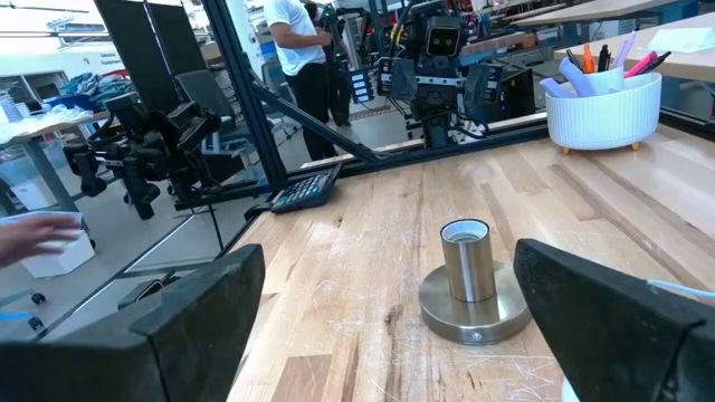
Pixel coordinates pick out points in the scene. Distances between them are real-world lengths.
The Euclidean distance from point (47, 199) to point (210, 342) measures 4509 mm.
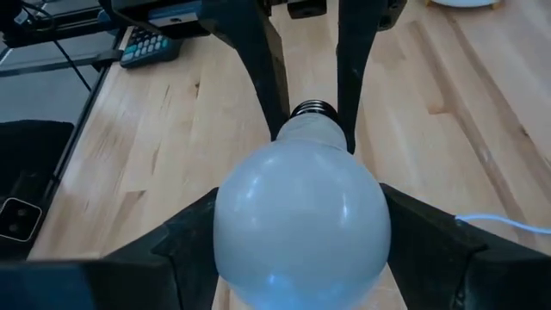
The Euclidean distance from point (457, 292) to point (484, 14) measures 535 mm.
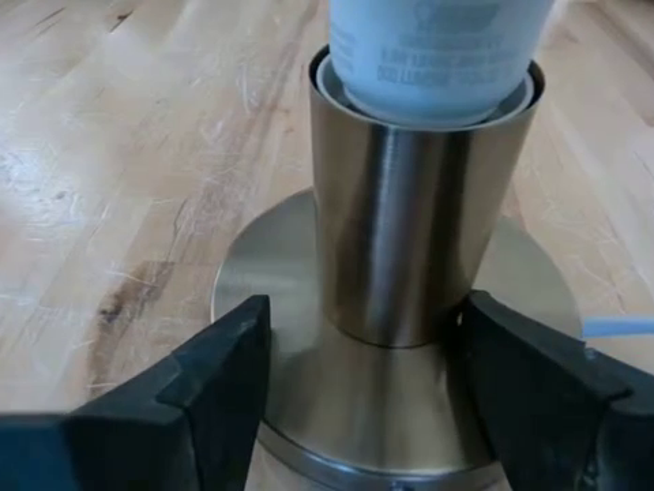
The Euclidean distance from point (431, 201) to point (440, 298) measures 26 mm.
